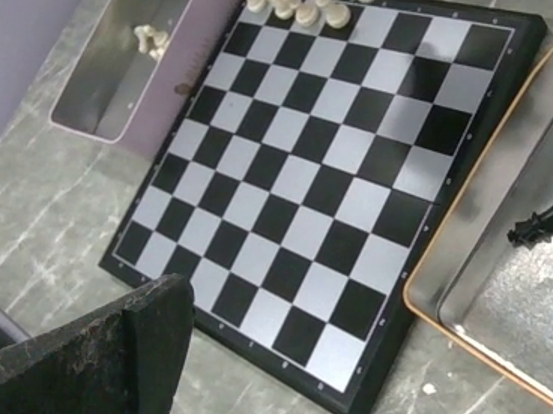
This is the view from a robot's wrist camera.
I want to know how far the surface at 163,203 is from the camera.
55.0 cm.

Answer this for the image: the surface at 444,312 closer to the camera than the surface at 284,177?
Yes.

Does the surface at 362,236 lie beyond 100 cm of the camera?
No.

